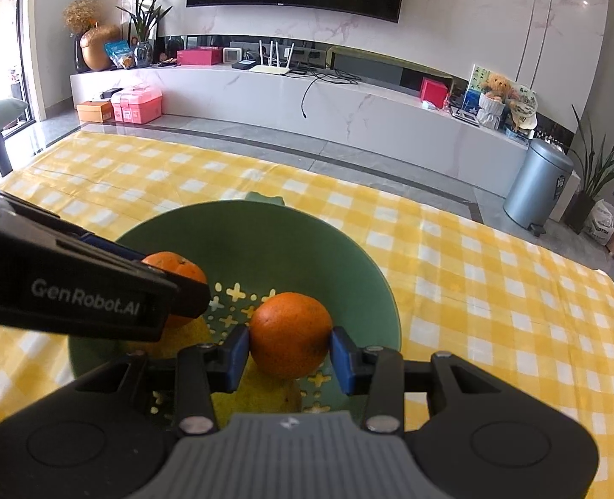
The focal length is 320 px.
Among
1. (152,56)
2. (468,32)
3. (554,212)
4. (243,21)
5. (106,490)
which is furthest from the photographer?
(152,56)

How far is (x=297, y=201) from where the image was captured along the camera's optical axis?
1.301ft

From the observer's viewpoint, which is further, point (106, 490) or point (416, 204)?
point (416, 204)

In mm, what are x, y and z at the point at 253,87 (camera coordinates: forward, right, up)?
(1492, -270, 847)

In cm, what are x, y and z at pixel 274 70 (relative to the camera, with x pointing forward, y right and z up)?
(148.5, -15.8, 94.3)

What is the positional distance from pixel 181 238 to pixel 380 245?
0.713 feet

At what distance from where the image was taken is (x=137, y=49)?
1547mm

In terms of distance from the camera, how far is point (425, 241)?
0.371 m

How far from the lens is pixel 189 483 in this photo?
0.036 metres

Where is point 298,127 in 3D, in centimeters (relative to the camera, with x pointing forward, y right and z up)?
(157.3, -4.0, 63.5)

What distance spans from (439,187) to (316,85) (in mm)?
764

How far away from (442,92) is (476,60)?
0.292 metres

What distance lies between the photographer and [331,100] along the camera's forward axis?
4.740ft

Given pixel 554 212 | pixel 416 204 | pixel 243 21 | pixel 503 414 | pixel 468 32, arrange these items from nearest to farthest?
1. pixel 503 414
2. pixel 416 204
3. pixel 468 32
4. pixel 554 212
5. pixel 243 21

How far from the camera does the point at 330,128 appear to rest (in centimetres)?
153.6

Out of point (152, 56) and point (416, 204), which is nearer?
point (416, 204)

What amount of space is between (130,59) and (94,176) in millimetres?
1834

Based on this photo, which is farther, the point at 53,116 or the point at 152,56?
the point at 53,116

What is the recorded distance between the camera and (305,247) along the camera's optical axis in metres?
0.245

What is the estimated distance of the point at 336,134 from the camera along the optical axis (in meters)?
1.549

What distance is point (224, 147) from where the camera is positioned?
1420 mm

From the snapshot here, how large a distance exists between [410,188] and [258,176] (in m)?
1.062

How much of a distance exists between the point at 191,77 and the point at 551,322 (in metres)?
1.888
